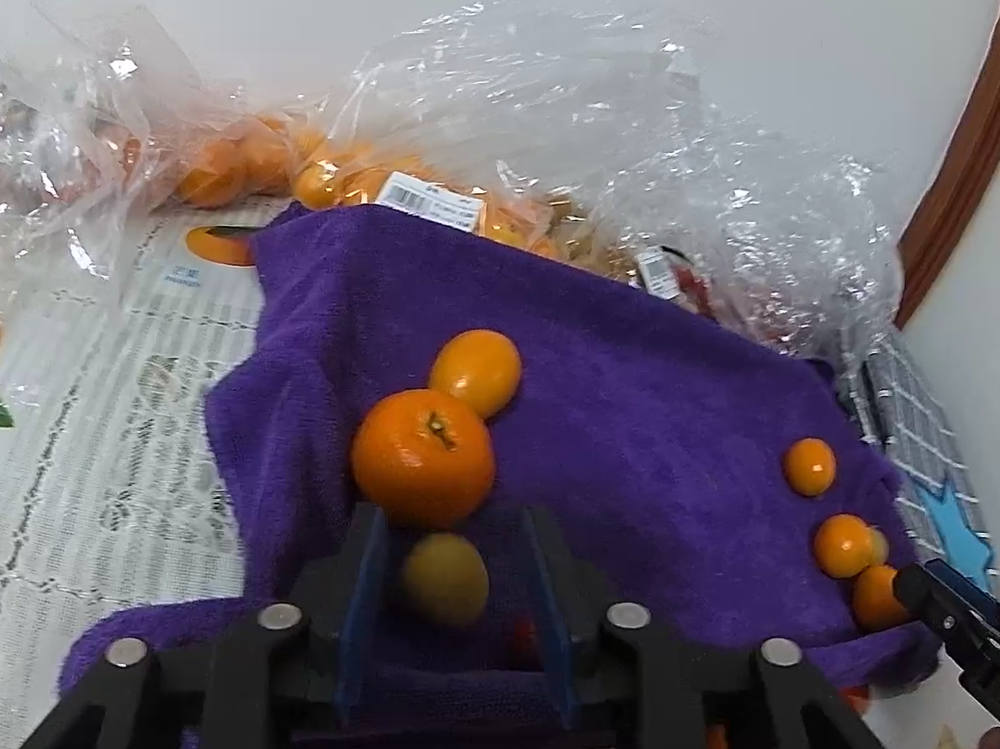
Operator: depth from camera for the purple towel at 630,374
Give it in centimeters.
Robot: The camera is 27.0 centimeters from the purple towel at 630,374.
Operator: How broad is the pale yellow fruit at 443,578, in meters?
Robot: About 0.024 meters across.
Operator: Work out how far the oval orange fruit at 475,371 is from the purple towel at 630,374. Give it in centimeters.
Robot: Estimated: 12.2 centimeters.
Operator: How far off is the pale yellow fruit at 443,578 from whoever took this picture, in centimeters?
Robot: 12.9 centimeters, roughly.
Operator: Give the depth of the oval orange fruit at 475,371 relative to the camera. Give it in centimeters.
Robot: 18.6 centimeters from the camera.
